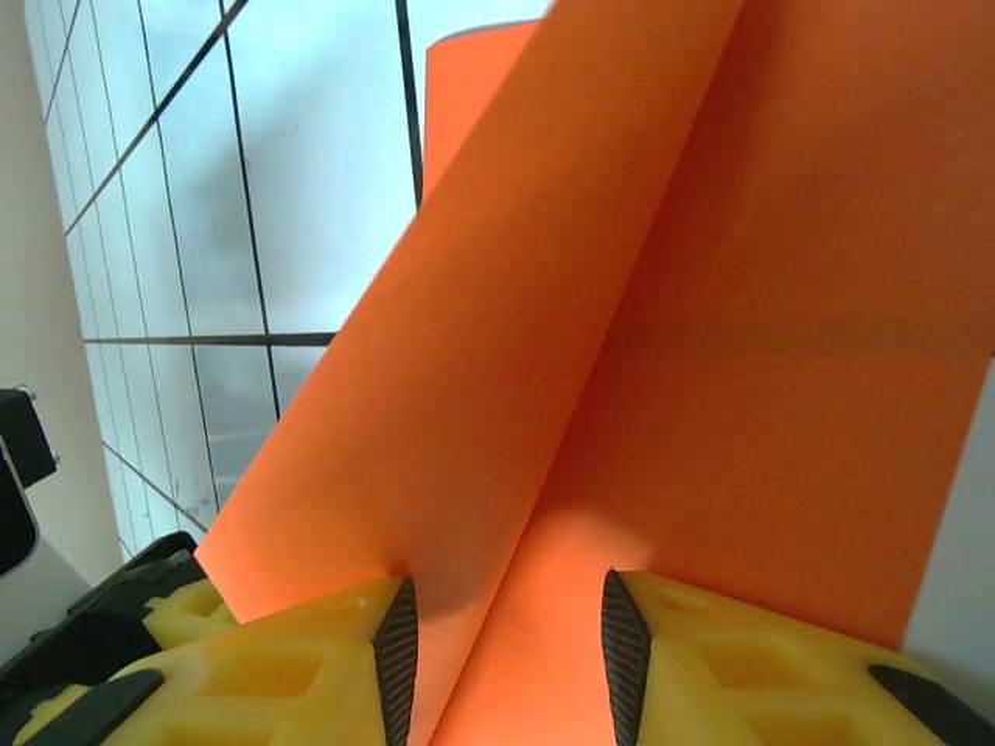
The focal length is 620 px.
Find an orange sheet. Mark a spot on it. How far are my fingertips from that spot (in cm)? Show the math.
Where the fingertips would meet: at (510, 606), depth ≈ 9.3 cm
Orange sheet: at (757, 449), depth ≈ 7.8 cm
Ahead = object depth - fingertip depth = 7.8 - 9.3 = -1.5 cm
Right of the fingertips ≈ 3.1 cm
Down from the fingertips ≈ -2.5 cm
Distance = √(ahead² + right² + down²) = √((-1.5)² + 3.1² + (-2.5)²) = 4.3 cm
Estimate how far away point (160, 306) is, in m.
0.318
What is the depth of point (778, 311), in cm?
7.3
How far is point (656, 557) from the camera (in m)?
0.093
